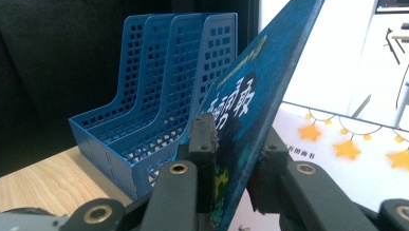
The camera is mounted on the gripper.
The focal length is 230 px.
please estimate depth for the blue rack at (155,119)
Measure in metres. Round it.
Answer:
~0.4 m
Tell which is farther away: pixel (318,68) or pixel (398,76).
Answer:
pixel (398,76)
Depth of pixel (184,5) from the viewer? Measure in metres. Round it.
Answer:
~1.5 m
What's the depth to pixel (5,148)? Measure in metres. Round it.
Answer:
~1.0 m
